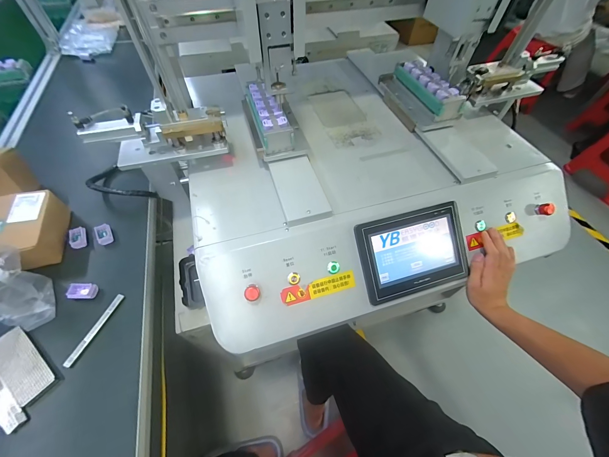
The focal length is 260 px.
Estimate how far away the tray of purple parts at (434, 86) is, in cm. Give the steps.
Edge pixels: (399, 63), (457, 117)
True size: about 17.6 cm
Size in pixels = sqrt((457 - 399)^2 + (117 - 63)^2) = 79 px
Distance from the camera = focal length * true size / size in pixels = 260 * 17.6 / 79 = 57.9 cm
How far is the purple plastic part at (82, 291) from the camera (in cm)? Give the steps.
Edge pixels: (66, 291), (98, 291)
True size: about 5.0 cm
Size in pixels = 98 - 66 = 32 px
Distance from the camera = focal length * true size / size in pixels = 260 * 5.0 / 32 = 40.6 cm
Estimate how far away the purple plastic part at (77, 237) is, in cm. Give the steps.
Edge pixels: (79, 226), (79, 249)
True size: about 4.0 cm
Size in pixels = 249 - 226 = 23 px
Distance from the camera = focal length * true size / size in pixels = 260 * 4.0 / 23 = 45.2 cm
